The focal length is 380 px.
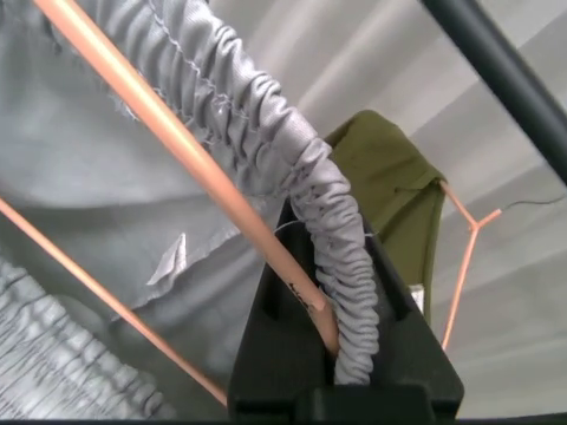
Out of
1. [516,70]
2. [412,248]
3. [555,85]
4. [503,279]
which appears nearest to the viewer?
[516,70]

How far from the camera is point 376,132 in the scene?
419 mm

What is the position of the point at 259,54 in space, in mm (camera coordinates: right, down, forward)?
(-74, -467, 1130)

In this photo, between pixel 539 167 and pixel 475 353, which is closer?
pixel 539 167

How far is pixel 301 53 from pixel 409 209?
0.822 metres

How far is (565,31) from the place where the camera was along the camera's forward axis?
672 mm

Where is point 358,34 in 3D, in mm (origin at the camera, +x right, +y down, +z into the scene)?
(180, -431, 922)

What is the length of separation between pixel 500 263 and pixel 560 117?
0.787m

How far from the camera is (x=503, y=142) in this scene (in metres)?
0.810

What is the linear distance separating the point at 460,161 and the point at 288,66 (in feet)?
1.746

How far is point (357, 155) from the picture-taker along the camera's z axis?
1.399 feet

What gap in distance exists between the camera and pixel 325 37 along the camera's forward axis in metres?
0.985

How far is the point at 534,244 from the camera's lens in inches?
33.16

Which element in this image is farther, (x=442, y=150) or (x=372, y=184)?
(x=442, y=150)

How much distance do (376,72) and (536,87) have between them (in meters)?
0.753

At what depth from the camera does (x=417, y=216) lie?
1.106 ft

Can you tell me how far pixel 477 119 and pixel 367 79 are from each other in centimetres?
27.3

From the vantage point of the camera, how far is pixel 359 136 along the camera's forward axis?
17.26 inches

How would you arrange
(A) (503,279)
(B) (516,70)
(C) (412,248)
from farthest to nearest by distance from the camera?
(A) (503,279) > (C) (412,248) > (B) (516,70)

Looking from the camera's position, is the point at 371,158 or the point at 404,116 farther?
the point at 404,116

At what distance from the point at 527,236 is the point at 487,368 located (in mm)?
403

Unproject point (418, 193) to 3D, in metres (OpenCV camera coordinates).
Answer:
(0.119, -0.017, 0.339)

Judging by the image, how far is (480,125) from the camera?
0.825 meters
